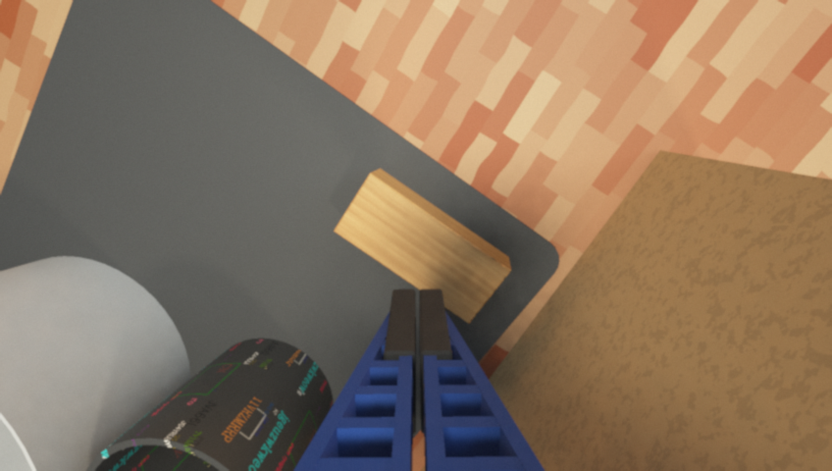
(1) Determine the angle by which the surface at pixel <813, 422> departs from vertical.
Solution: 0 deg
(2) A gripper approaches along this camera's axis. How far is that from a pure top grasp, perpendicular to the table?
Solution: 16 deg
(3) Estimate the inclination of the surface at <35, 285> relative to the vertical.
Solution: 2 deg
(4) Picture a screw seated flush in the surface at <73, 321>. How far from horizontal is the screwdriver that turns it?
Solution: 2 deg
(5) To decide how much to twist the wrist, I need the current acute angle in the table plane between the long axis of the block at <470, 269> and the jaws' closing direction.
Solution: 34 deg
